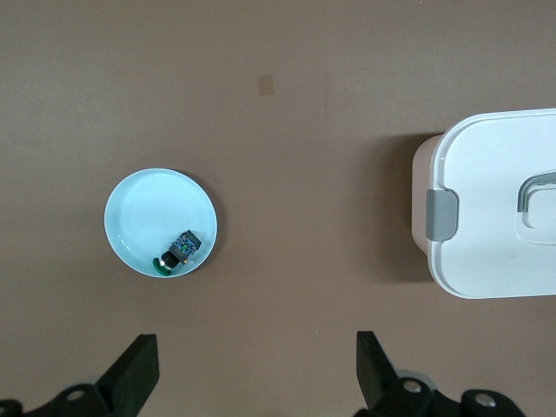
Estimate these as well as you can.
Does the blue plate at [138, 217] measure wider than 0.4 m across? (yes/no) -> No
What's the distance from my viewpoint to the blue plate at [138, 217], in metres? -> 0.565 m
